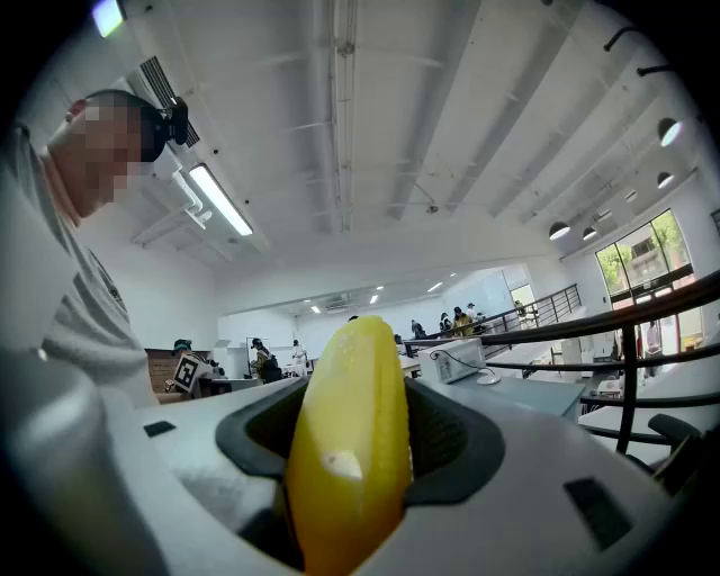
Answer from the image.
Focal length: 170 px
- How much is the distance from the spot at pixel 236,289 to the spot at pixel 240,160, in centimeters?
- 232.2cm.
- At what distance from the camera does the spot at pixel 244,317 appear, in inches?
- 143.7in.
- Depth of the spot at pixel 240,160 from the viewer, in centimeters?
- 148.9cm.
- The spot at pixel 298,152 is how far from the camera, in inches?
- 66.4in.
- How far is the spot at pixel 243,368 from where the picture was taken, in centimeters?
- 318.4cm.
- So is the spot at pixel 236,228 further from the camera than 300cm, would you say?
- No.
